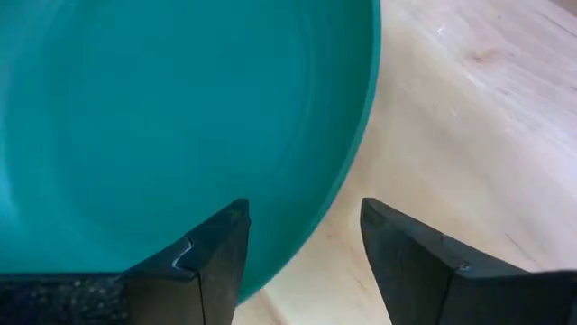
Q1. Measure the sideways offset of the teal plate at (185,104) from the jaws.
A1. left: 7.0 cm

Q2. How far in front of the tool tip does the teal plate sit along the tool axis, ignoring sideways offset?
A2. 7.5 cm

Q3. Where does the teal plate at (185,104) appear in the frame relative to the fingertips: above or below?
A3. above

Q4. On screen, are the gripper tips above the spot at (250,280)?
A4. yes

